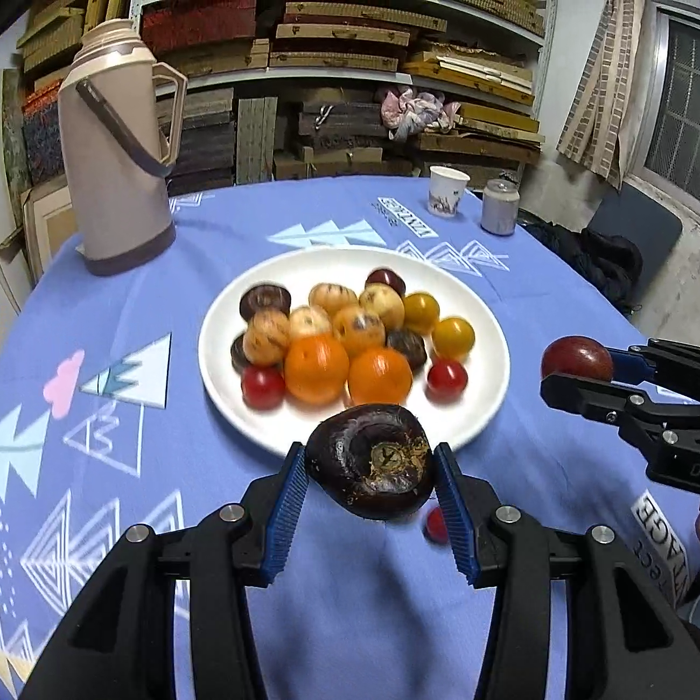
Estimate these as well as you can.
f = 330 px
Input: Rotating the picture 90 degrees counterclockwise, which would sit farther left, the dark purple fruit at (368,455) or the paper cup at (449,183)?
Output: The paper cup
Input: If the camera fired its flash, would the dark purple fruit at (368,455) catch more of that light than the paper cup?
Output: Yes
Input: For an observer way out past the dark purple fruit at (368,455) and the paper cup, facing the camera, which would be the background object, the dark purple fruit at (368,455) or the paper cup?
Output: The dark purple fruit
